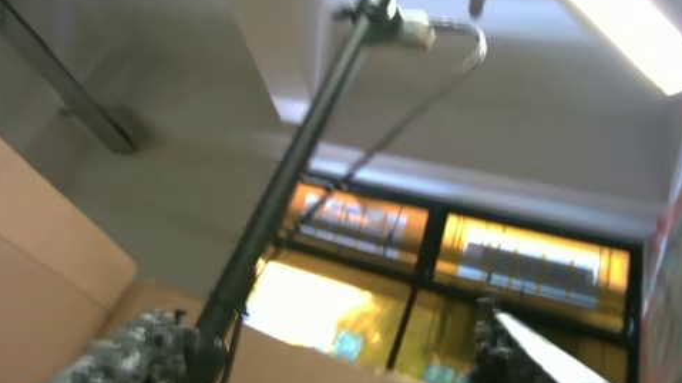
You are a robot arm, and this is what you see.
in the picture how much farther away the point at (x=177, y=154) is than the point at (x=644, y=366)
Roughly 4.8 feet
Between the point at (x=210, y=204) and the point at (x=464, y=158), what's closest to the camera?
The point at (x=464, y=158)
How far is the point at (x=255, y=305) from me, looking through this camera?
Roughly 10.4 feet
Find the distance between the point at (x=177, y=154) and the point at (x=644, y=366).
Roughly 11.3 feet
is the point at (x=123, y=296) further away than 3 feet from cam
Reply YES or NO.
YES
So how far away from us is the point at (x=170, y=225) in this picture?
Roughly 11.4 feet
